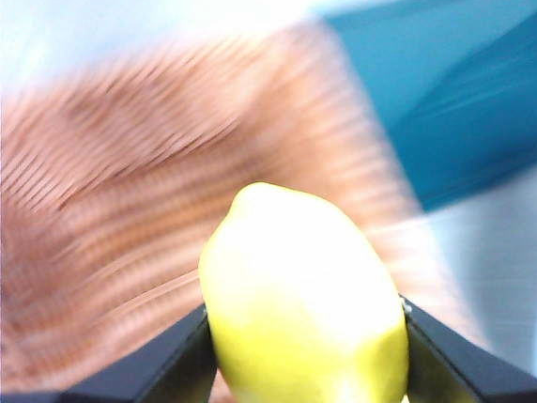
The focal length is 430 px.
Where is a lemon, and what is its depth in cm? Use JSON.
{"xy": [303, 302], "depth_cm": 9.3}
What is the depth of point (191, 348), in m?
0.104
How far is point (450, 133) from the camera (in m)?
0.311
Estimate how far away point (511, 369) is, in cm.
8.7
